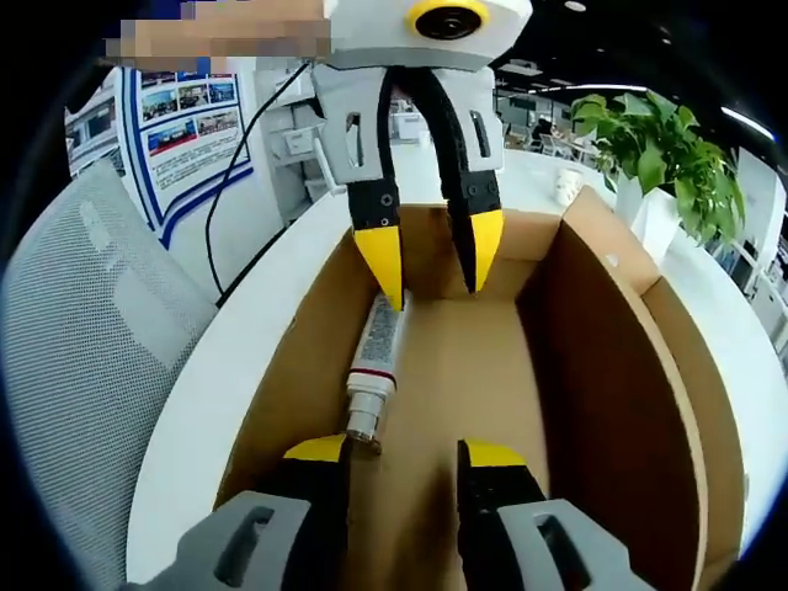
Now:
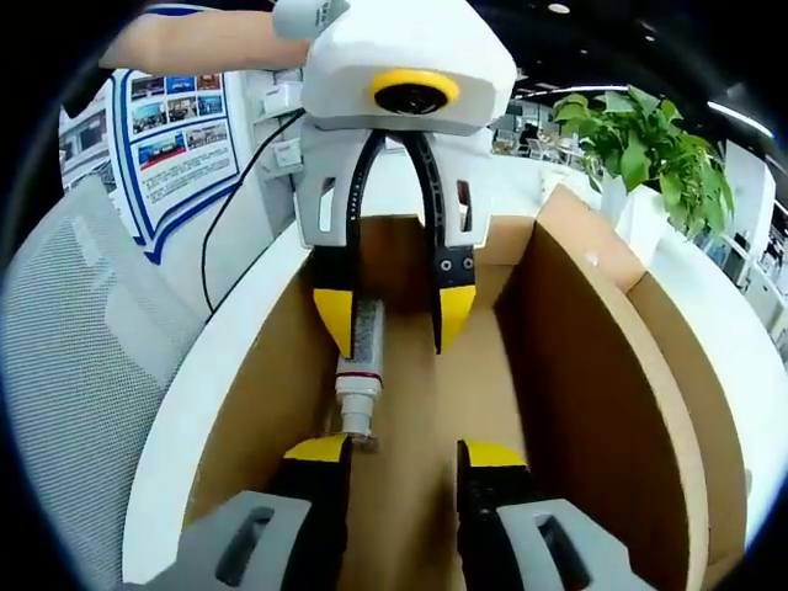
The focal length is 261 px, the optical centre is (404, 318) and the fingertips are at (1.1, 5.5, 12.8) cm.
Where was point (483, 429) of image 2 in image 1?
[496, 430]
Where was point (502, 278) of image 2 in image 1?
[526, 273]
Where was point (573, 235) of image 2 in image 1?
[596, 235]
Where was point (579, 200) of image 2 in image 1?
[602, 201]
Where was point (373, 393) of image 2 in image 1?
[384, 393]
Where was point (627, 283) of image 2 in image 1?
[642, 286]
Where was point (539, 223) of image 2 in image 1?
[566, 222]
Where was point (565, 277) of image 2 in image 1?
[590, 276]
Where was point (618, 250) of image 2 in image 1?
[636, 252]
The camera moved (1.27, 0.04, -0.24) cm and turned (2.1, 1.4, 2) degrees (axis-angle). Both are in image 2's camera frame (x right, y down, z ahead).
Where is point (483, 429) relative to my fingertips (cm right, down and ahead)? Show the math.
Same point in image 1: (496, 430)
Lens distortion: too large to triangulate
Depth ≈ 14.8 cm
Right of the camera ≈ 4.9 cm
Down from the camera ≈ 7.0 cm
Offset = (right, down, depth) − fingertips = (4.9, 7.0, 14.8) − (1.1, 5.5, 12.8) = (3.8, 1.5, 2.0) cm
Would closing now pinch that exact spot? no
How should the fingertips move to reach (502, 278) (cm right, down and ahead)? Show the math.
Same point in image 1: (526, 273)
Lens distortion: too large to triangulate
Depth ≈ 20.5 cm
Right of the camera ≈ 8.2 cm
Down from the camera ≈ -3.3 cm
Offset = (right, down, depth) − fingertips = (8.2, -3.3, 20.5) − (1.1, 5.5, 12.8) = (7.1, -8.8, 7.7) cm
Would closing now pinch that exact spot? no
